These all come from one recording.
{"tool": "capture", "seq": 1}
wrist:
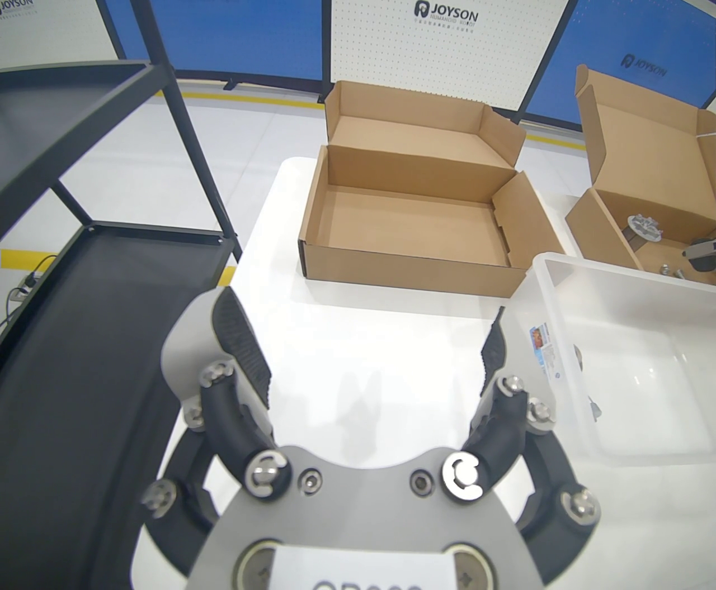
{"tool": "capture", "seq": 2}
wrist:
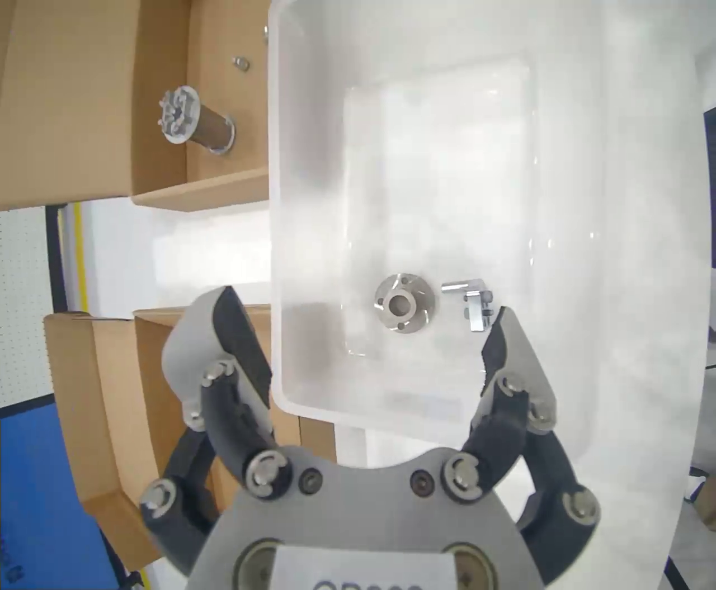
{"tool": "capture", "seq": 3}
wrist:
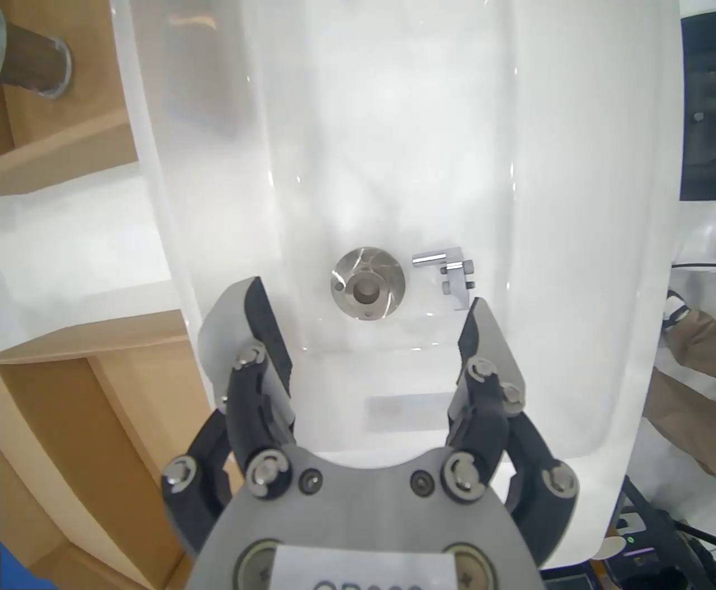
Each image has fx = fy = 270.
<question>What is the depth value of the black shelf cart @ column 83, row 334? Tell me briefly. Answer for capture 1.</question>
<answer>Around 46.6 centimeters.</answer>
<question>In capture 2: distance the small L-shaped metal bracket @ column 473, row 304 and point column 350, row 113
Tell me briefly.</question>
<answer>Somewhere around 20.8 centimeters.</answer>
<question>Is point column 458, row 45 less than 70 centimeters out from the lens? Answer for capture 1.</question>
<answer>No</answer>
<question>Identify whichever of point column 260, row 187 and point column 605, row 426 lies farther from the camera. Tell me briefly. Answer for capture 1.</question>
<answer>The more distant is point column 260, row 187.</answer>
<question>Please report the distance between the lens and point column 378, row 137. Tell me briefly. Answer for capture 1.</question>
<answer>Close to 46.0 centimeters.</answer>
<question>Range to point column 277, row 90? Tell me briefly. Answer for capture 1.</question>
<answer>Point column 277, row 90 sits about 180.6 centimeters away.</answer>
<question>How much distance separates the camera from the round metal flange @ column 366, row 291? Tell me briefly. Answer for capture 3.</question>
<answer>Somewhere near 19.2 centimeters.</answer>
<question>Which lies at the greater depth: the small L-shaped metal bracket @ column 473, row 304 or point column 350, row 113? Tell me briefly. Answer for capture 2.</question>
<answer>I'd go with point column 350, row 113.</answer>
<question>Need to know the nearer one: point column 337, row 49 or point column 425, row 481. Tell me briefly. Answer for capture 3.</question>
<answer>Pretty sure it's point column 425, row 481.</answer>
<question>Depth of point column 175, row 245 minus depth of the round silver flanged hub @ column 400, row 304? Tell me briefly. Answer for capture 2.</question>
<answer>10.2 centimeters.</answer>
